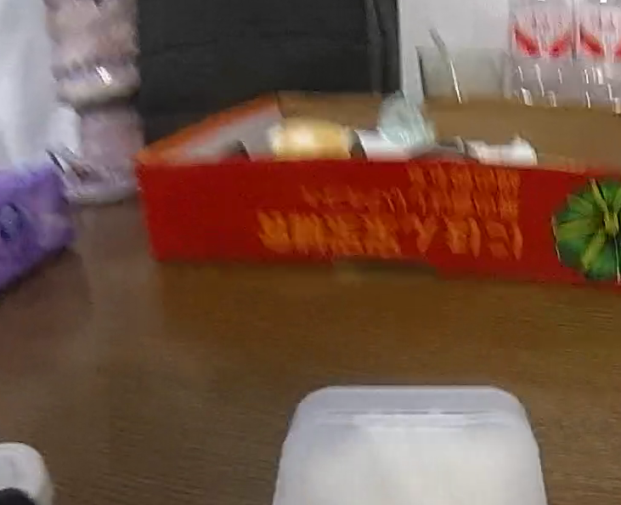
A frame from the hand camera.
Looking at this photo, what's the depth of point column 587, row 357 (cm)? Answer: 26.1
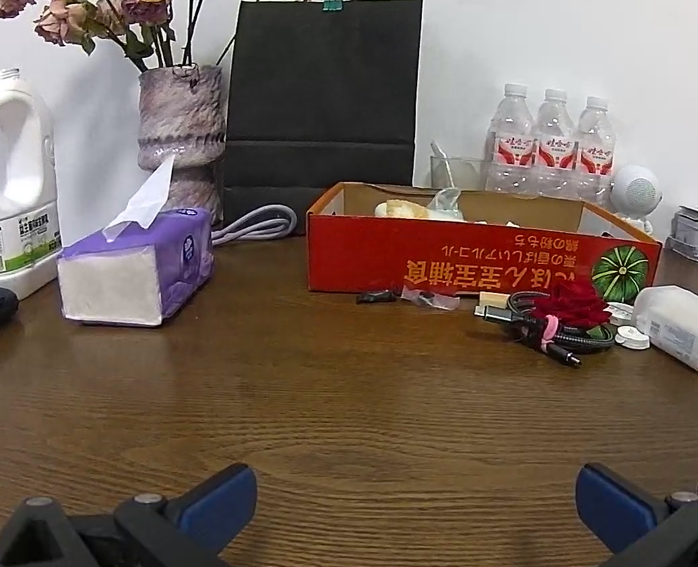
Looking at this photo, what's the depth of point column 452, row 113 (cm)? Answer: 72.3
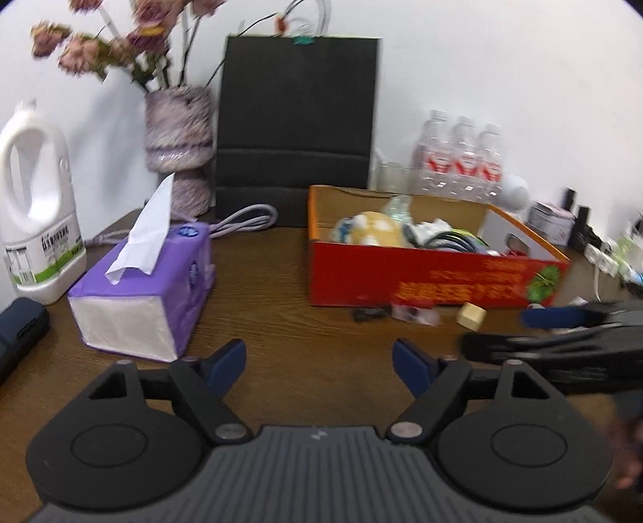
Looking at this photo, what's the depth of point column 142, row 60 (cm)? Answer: 35.5
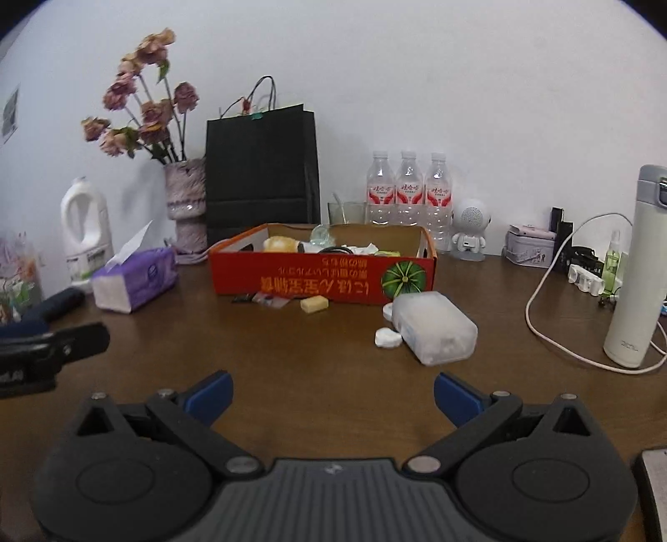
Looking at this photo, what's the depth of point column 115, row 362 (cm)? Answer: 29.1
